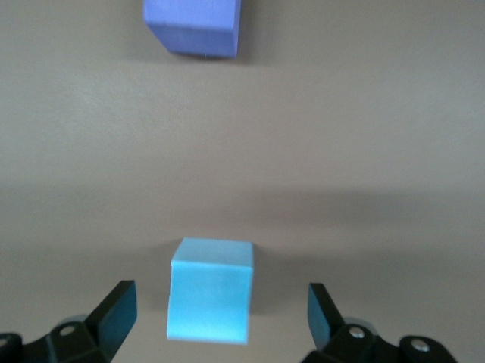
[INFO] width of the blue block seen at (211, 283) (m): 0.06
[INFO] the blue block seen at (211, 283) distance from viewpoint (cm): 21
